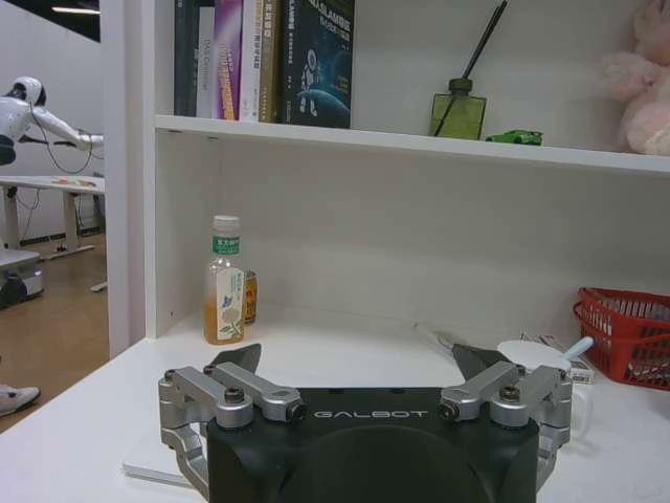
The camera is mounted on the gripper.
With the gripper opened to 3.6 centimeters, will the small juice bottle at (224, 282) fit between the fingers? Return a boolean.
False

how long the small juice bottle at (224, 282) in real life
Answer in centimetres.
20.2 centimeters

Distance between the tiny green toy car at (519, 136) and the small juice bottle at (224, 282) please
Answer in centimetres.
46.0 centimeters

closest to cam between the small juice bottle at (224, 282) and the tiny green toy car?
The tiny green toy car

